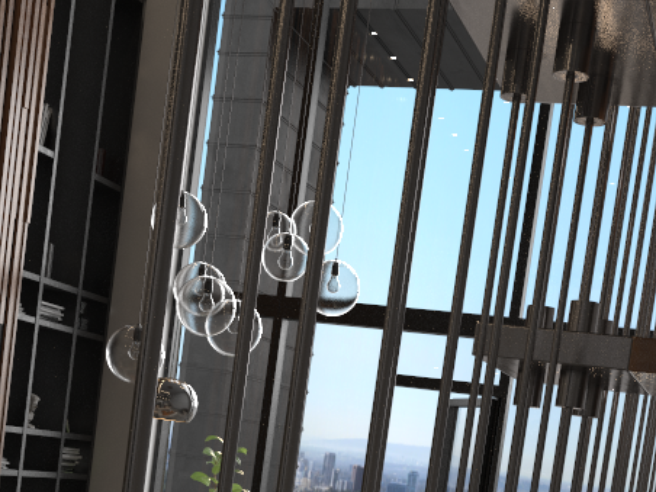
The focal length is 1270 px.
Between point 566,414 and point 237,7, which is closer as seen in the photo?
point 566,414

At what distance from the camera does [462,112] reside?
935cm

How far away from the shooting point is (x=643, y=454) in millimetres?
1939

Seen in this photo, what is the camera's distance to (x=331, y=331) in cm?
935

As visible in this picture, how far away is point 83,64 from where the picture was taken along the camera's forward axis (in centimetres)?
952

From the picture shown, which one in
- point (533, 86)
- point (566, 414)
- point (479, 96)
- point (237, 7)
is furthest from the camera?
point (237, 7)

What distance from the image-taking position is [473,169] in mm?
742

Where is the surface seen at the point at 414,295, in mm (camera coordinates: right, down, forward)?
(610, 345, 9200)

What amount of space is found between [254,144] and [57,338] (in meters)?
2.05

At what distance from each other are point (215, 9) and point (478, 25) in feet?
30.2

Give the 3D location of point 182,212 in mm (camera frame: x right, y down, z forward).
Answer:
(-609, -132, 5504)

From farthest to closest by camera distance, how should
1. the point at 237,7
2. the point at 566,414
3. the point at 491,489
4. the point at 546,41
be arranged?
the point at 237,7 > the point at 491,489 > the point at 566,414 > the point at 546,41

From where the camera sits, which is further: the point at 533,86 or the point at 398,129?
the point at 398,129

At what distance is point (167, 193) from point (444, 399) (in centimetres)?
37

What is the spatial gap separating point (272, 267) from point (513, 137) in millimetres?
4025

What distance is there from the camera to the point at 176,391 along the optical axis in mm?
6586

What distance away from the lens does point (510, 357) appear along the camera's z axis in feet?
3.74

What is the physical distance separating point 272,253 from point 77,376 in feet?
16.2

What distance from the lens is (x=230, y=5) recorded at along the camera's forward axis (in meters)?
10.1

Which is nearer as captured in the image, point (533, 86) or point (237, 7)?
point (533, 86)

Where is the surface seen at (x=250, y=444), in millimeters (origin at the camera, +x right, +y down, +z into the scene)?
(-575, 1437, 9381)

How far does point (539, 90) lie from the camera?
114 centimetres

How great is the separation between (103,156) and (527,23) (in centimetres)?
891
